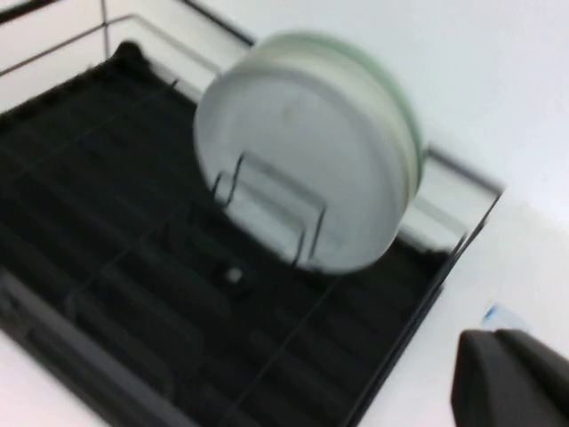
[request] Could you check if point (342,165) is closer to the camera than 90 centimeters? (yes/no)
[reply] yes
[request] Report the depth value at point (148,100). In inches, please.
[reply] 21.4 inches
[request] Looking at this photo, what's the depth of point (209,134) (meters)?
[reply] 0.455 meters
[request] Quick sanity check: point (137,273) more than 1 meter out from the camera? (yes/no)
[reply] no
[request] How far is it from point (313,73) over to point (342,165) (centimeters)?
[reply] 7.1 centimeters
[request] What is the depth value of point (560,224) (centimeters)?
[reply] 56.3 centimeters
